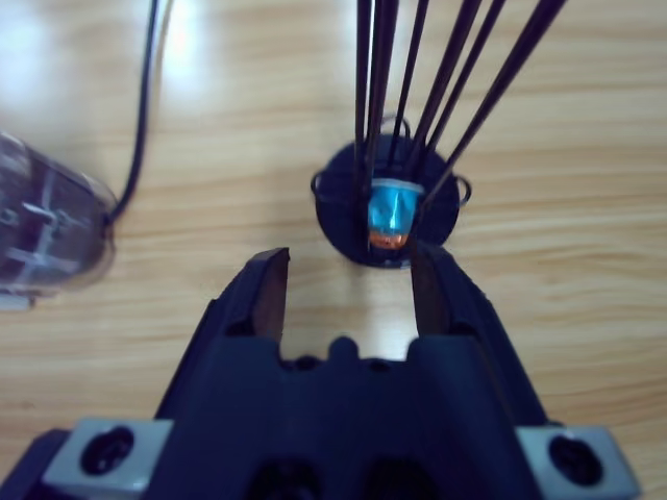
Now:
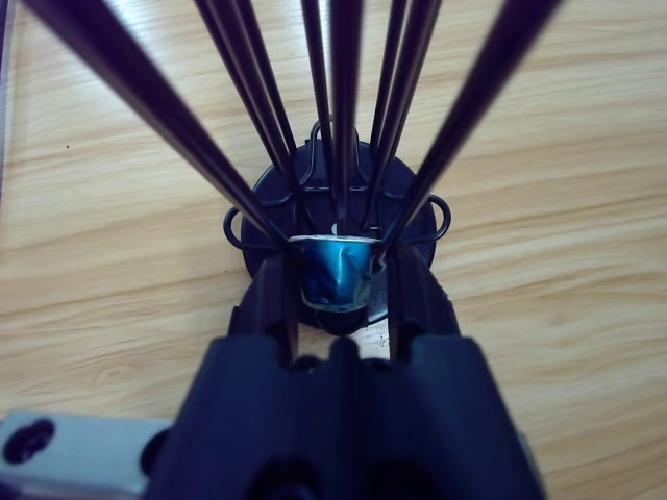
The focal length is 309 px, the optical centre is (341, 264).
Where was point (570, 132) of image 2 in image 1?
[572, 141]
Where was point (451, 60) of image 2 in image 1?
[482, 82]
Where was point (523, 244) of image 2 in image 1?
[527, 221]
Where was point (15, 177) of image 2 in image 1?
[158, 141]
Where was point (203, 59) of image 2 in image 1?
[299, 71]
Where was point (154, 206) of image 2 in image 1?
[256, 170]
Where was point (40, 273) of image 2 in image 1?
[171, 208]
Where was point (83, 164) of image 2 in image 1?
[209, 136]
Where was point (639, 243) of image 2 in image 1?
[623, 229]
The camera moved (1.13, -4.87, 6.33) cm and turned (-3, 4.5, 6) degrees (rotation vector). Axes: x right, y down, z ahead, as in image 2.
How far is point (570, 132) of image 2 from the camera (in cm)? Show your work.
Same point in image 1: (572, 141)
Lens distortion: small
Without the rotation = (572, 141) rotated by (3, -4.5, -6) degrees = (527, 107)
Parallax in x = 527 - 570 = -43 px
Pixels from centre = 527 - 341 = 186 px
Depth = (focal length * move right - pixels from centre * move ahead) / parallax = (309 * 1.13 - 186 * 6.33) / (-43) = (349.17 - 1177.38) / (-43) = -828.21 / (-43) = 19.3 cm
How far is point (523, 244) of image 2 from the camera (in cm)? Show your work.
Same point in image 1: (527, 221)
Lens distortion: small
Without the rotation = (527, 221) rotated by (3, -4.5, -6) degrees = (491, 189)
Parallax in y = 189 - 244 = -55 px
Pixels from centre = 189 - 264 = -75 px
Depth = (focal length * move down - pixels from centre * move ahead) / parallax = (309 * (-4.87) - (-75) * 6.33) / (-55) = (-1504.83 - (-474.75)) / (-55) = -1030.08 / (-55) = 18.7 cm
